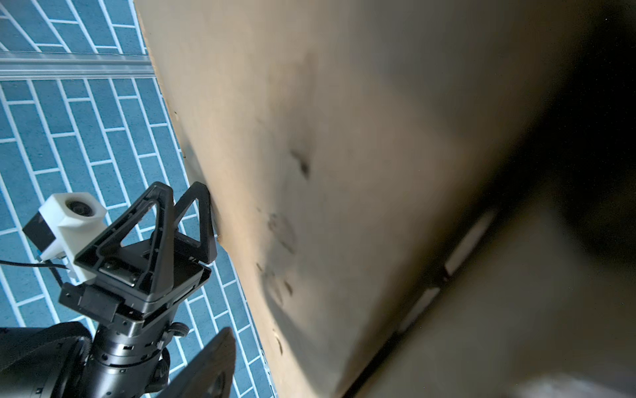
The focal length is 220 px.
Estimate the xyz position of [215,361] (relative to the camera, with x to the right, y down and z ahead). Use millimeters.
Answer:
(-37, 48, 76)

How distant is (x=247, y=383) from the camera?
0.62 metres

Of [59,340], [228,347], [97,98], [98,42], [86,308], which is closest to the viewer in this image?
[228,347]

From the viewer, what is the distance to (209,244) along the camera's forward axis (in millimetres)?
229

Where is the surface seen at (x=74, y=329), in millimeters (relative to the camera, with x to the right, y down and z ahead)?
(-226, 102, 202)

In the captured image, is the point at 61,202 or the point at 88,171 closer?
the point at 61,202

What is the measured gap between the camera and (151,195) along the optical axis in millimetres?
179

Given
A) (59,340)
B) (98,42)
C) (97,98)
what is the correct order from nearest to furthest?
1. (59,340)
2. (98,42)
3. (97,98)

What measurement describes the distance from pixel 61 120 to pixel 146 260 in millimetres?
531

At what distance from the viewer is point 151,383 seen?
0.22 metres

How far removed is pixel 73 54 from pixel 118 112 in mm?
110

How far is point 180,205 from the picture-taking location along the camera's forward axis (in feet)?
0.75

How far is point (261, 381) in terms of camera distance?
2.091 feet

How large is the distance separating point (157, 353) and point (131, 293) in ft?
0.29

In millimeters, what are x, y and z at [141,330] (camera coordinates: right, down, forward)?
(-136, 85, 167)

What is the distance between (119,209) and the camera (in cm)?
49.9

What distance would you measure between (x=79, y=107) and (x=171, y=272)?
1.827ft

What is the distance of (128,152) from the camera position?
514mm

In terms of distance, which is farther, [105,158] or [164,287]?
[105,158]

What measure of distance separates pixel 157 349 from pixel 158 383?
0.144 feet

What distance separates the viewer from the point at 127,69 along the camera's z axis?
1.670 ft

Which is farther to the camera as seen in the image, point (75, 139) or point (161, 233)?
point (75, 139)

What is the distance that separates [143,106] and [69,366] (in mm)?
537
